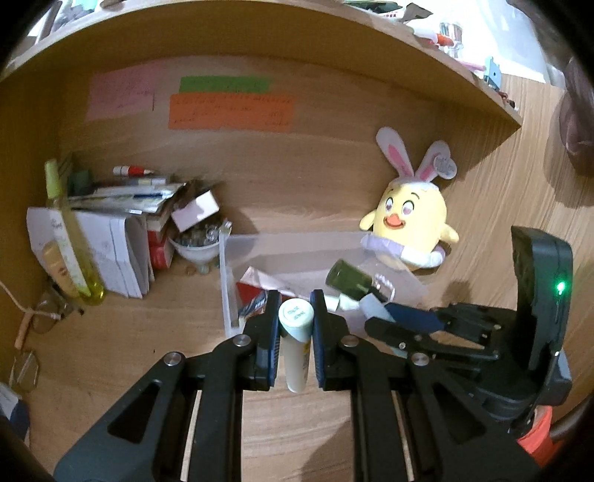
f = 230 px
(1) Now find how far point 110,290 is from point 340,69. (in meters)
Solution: 0.533 meters.
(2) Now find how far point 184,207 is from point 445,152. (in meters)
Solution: 0.491 meters.
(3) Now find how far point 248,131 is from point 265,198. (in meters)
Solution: 0.130 meters.
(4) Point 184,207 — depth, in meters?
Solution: 0.313 meters.
